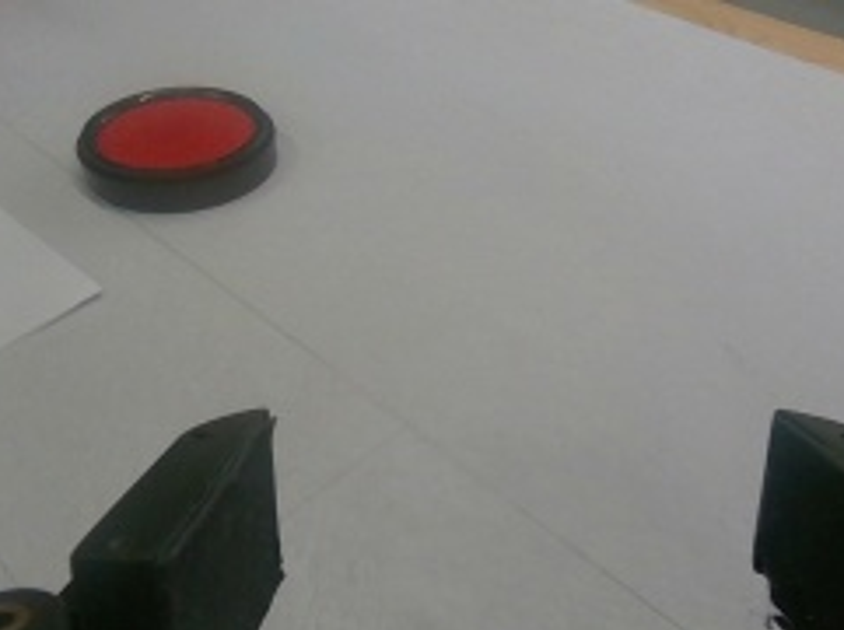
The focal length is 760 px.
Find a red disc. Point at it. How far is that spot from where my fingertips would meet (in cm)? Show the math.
Where the fingertips would meet: at (510, 463), depth ≈ 11.2 cm
Red disc: at (169, 131), depth ≈ 27.3 cm
Forward = object depth − fingertip depth = 27.3 − 11.2 = 16.1 cm
Right of the fingertips ≈ -11.0 cm
Down from the fingertips ≈ -11.0 cm
Straight-line distance = √(forward² + right² + down²) = √(16.1² + (-11.0)² + (-11.0)²) = 22.4 cm
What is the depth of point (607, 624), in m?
0.160
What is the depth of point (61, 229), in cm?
25.1
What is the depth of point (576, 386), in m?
0.208
